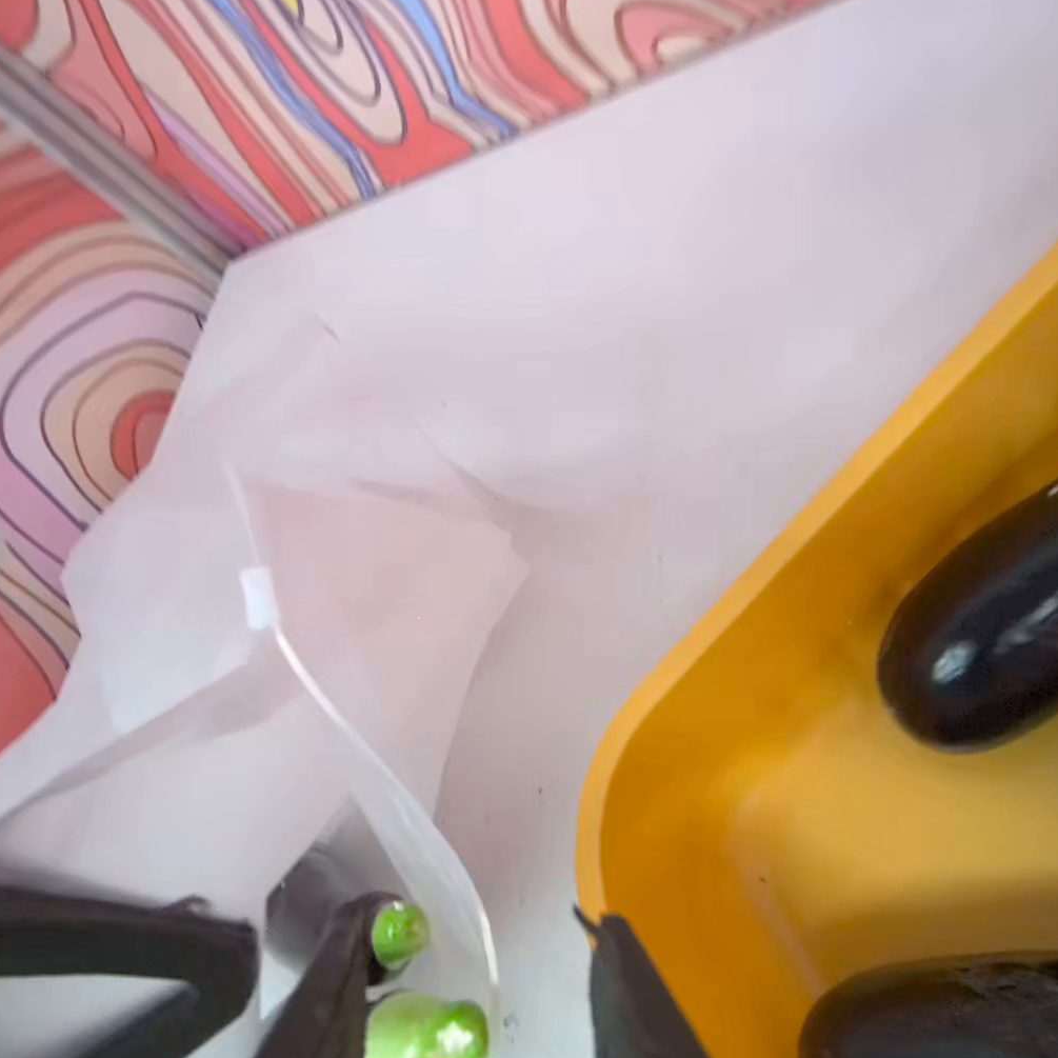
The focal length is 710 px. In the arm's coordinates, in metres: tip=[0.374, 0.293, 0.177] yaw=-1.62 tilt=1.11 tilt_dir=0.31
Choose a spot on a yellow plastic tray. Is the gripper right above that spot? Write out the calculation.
Yellow plastic tray: pixel (801, 851)
Where the gripper would land: (800, 978)
Error right in the image ≈ 0.006 m
Error up in the image ≈ 0.032 m
Image right, in the arm's axes = (cos(yaw), sin(yaw)) = (cos(-1.62), sin(-1.62)) = (-0.049, -0.999)
Image up, in the arm's axes = (-sin(yaw), cos(yaw)) = (0.999, -0.049)
Move = error right · image right + error up · image up = 0.006 · (-0.049, -0.999) + 0.032 · (0.999, -0.049) = (0.032, -0.008) m
New position = tip + move = (0.374, 0.293) + (0.032, -0.008) = (0.406, 0.285) m
Length of the move = √(0.032² + (-0.008)²) = 0.033 m
Lined up (within 0.02 m)? 0.033 ≥ 0.02, so no
